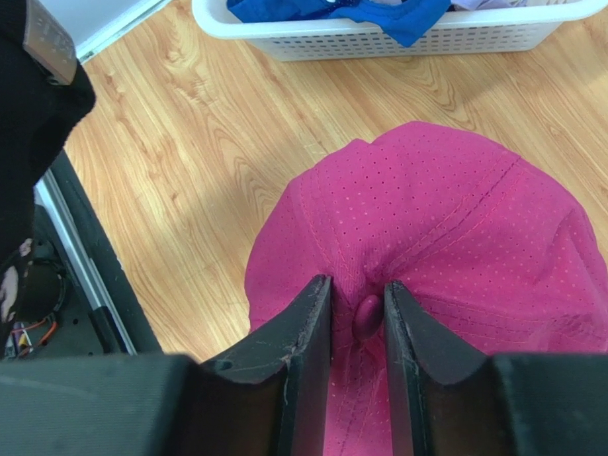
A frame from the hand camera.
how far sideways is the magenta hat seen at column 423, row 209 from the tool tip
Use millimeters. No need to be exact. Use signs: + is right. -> 22
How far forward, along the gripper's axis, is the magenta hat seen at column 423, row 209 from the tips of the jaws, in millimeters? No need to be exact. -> 19
